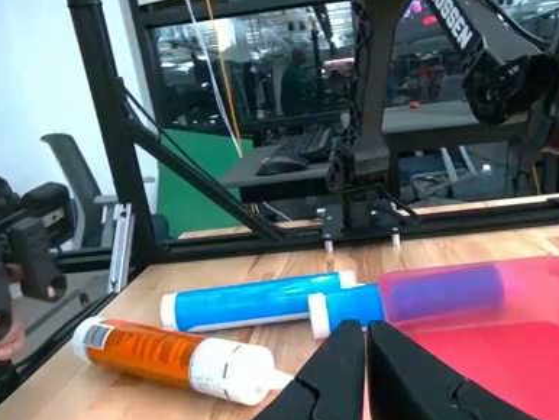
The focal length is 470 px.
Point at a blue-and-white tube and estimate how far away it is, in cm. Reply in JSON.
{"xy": [261, 301], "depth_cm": 50.0}
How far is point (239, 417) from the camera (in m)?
0.379
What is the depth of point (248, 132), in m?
3.904
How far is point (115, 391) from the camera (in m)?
0.437
